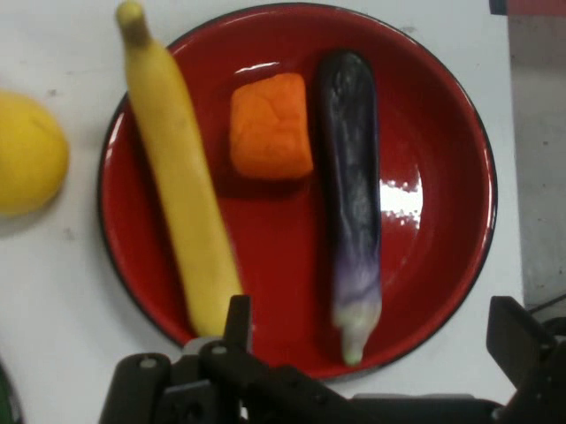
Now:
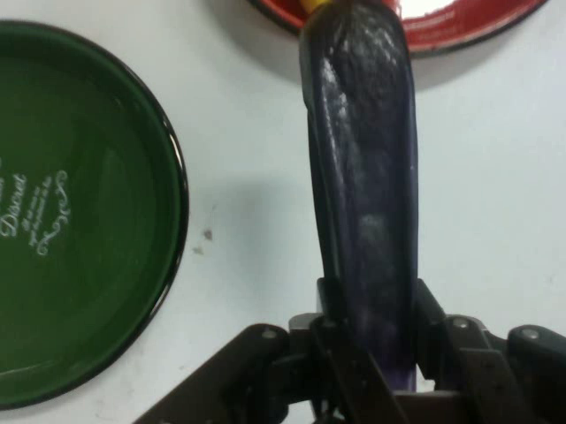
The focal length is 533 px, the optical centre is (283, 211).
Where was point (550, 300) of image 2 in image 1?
out of view
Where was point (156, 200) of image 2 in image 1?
out of view
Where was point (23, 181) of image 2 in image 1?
out of view
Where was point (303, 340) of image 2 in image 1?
on the gripper
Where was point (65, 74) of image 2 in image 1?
out of view
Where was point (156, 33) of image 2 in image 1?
[55, 300]
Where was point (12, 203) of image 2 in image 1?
out of view
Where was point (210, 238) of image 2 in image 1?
out of view
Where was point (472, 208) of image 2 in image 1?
out of view
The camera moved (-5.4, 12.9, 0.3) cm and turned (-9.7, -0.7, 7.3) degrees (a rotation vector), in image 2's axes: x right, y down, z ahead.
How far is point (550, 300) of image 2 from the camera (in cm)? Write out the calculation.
Match in image 1: out of view, so can't triangulate
Depth by eye ≈ 32.2 cm
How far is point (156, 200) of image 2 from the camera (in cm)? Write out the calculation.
Match in image 1: out of view, so can't triangulate
Depth by eye ≈ 32.0 cm
